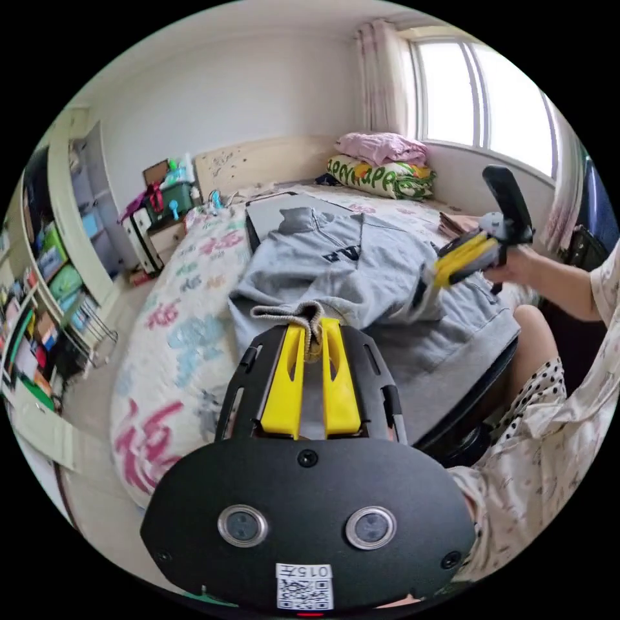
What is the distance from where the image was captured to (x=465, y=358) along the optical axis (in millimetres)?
217

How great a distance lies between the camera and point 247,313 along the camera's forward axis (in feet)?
1.097

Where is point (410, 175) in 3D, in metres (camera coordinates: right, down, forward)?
(0.735, -1.043, 0.978)

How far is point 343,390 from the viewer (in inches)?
2.89

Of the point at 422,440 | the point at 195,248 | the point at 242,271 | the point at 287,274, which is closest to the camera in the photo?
the point at 422,440

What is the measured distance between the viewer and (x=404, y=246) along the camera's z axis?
457 mm

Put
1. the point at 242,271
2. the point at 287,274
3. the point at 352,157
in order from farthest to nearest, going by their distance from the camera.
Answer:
the point at 352,157 > the point at 242,271 > the point at 287,274

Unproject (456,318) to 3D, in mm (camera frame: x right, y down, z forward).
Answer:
(270, 5, 271)

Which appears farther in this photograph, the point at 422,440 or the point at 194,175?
the point at 194,175

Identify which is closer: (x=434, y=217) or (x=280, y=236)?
(x=280, y=236)

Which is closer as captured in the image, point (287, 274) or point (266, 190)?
point (287, 274)

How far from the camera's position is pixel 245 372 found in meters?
0.080

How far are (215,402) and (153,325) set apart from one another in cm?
30.5

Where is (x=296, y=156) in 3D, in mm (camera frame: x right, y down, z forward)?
(-169, -1742, 1519)

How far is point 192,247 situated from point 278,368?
2.902ft

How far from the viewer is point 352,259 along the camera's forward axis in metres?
0.421

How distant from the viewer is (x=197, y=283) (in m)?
0.459

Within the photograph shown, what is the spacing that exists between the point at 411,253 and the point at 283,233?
0.409m

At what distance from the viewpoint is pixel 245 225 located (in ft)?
2.588

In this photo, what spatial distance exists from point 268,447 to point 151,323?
0.502 m

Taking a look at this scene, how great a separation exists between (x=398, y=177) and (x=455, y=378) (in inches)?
54.25

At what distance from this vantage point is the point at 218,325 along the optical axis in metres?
0.343

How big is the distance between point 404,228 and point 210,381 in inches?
30.57
